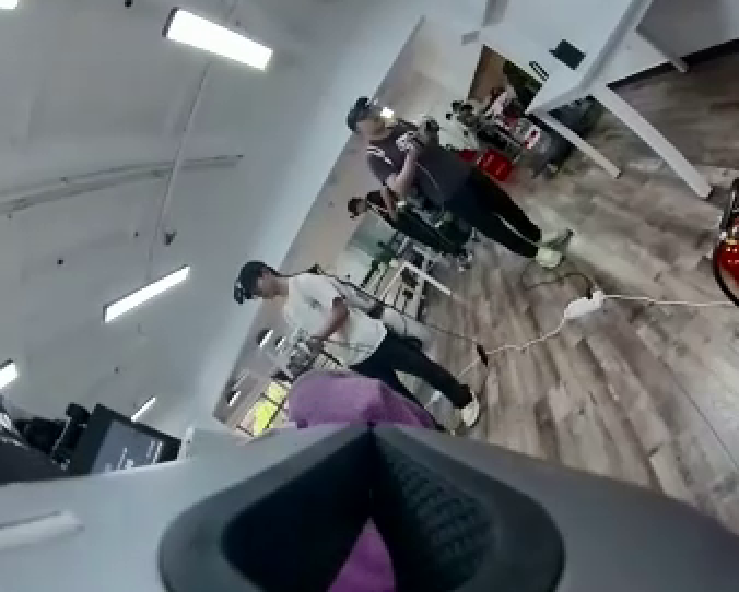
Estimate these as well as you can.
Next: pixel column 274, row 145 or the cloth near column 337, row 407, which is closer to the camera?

the cloth near column 337, row 407

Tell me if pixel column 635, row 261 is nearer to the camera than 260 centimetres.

yes

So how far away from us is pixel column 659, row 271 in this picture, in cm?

108.0 centimetres

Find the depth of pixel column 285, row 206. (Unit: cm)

399.5 centimetres

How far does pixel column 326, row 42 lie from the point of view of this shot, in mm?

3107 millimetres

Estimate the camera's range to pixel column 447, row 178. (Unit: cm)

217.2 centimetres

